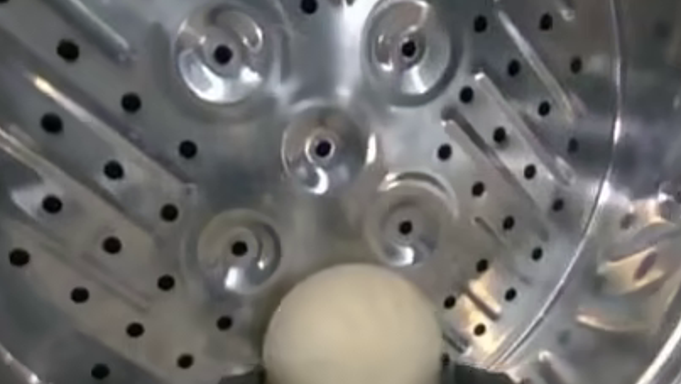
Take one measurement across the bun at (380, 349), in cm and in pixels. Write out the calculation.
Physical size ≈ 7.4 cm
Edge pixels: (266, 349), (443, 349)
Size in pixels = 443 − 266 = 177 px
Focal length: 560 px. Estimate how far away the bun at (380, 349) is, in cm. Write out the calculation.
Distance from the camera = focal length × physical size ÷ size in pixels = 560 × 7.4 ÷ 177 = 23.4 cm
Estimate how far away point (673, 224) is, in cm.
22.8
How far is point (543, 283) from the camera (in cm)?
26.9
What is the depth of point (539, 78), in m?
0.239
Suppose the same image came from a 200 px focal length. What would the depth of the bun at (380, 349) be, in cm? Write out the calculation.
Distance from the camera = focal length × physical size ÷ size in pixels = 200 × 7.4 ÷ 177 = 8.4 cm
